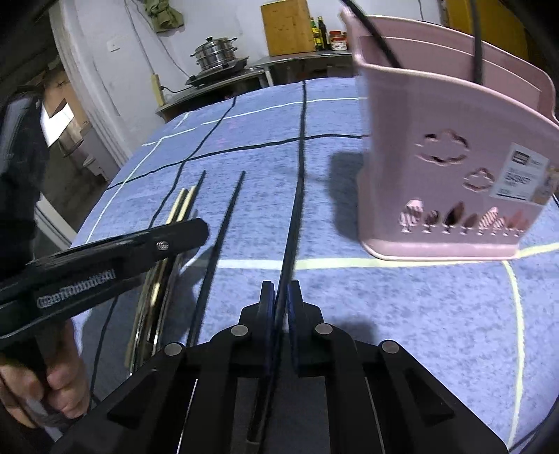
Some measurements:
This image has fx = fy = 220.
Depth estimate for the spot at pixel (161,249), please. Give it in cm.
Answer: 10.5 cm
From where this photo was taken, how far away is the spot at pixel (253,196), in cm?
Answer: 18.8 cm
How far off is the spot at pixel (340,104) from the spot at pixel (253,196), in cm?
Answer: 22.5 cm
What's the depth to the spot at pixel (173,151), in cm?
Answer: 32.5 cm
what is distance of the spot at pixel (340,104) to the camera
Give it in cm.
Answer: 28.0 cm
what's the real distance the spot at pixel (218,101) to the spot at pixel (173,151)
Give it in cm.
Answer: 109.7 cm
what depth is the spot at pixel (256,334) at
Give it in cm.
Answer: 7.7 cm
